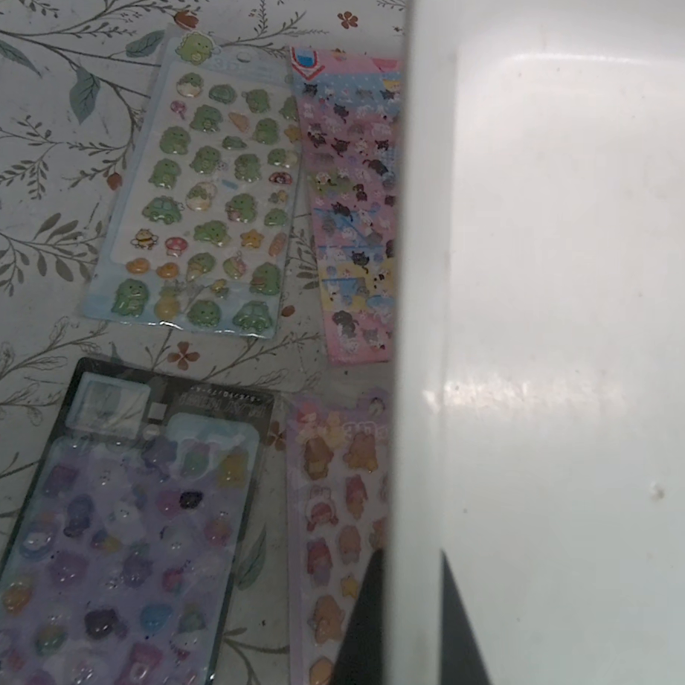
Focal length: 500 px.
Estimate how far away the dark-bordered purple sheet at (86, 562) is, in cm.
20.1
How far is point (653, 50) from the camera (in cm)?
12.0
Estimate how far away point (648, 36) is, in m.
0.118
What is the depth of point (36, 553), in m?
0.205
